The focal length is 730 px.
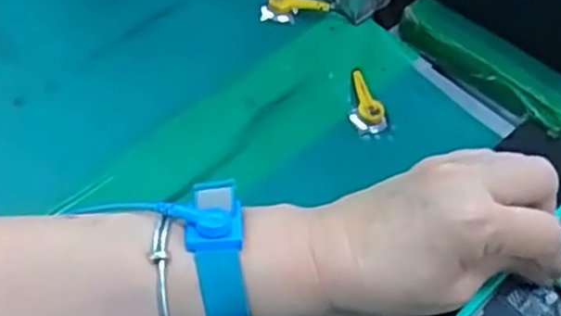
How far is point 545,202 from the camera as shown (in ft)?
1.14

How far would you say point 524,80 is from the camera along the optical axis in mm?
470

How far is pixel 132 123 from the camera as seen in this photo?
0.45 m

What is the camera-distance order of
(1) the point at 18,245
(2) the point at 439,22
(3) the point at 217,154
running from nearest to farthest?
(1) the point at 18,245 → (3) the point at 217,154 → (2) the point at 439,22

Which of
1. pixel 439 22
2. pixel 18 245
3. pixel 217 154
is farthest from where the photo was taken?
pixel 439 22

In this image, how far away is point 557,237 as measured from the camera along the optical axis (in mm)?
334

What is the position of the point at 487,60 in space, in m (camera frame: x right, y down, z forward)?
(0.135, -0.064, 0.476)

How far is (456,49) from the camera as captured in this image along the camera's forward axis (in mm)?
475

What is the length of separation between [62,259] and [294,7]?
255mm

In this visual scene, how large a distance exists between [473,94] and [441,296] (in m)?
0.19

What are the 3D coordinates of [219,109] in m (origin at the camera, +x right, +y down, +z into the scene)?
(-0.038, -0.030, 0.457)

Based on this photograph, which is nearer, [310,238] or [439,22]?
[310,238]

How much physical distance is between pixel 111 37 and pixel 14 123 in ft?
0.28

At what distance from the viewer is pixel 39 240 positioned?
0.33 metres

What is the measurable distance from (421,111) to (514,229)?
6.46 inches

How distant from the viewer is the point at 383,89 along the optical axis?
48.2 centimetres

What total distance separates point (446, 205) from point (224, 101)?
182mm

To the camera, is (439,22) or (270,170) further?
(439,22)

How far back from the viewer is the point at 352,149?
0.46 m

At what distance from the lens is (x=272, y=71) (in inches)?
18.74

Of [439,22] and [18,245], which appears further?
[439,22]

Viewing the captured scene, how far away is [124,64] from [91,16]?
0.05 m

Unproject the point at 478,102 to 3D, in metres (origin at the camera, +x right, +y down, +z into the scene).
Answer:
(0.132, -0.037, 0.491)
